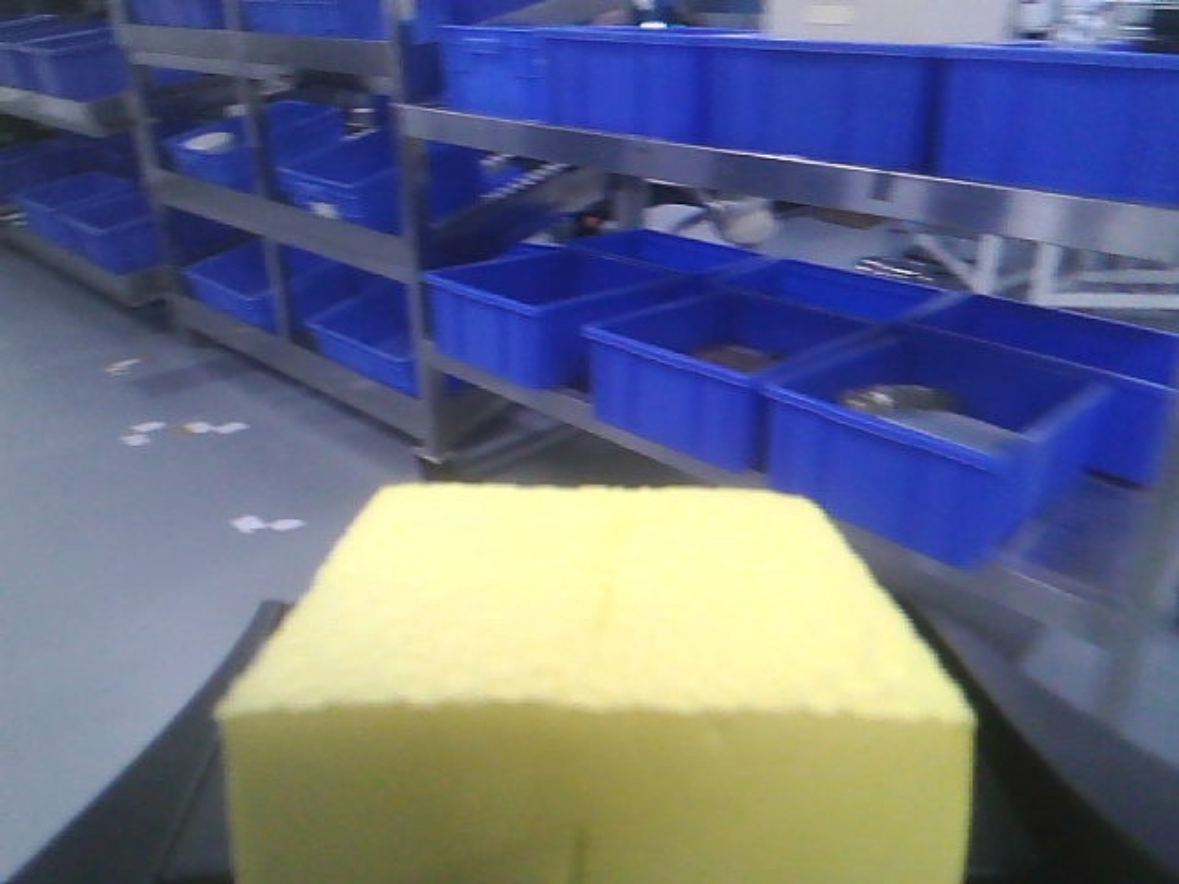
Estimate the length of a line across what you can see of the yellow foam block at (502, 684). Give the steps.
Physical size ≈ 6.1 cm
Edge pixels: (234, 684), (957, 684)
Size in pixels = 957 - 234 = 723 px
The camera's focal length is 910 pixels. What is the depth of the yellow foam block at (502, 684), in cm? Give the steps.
Depth = focal length * physical size / size in pixels = 910 * 6.1 / 723 = 7.7 cm
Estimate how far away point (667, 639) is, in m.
0.080
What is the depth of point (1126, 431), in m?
1.398
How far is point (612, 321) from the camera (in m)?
1.606
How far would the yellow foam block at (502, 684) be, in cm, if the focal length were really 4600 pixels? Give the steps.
Depth = focal length * physical size / size in pixels = 4600 * 6.1 / 723 = 38.8 cm
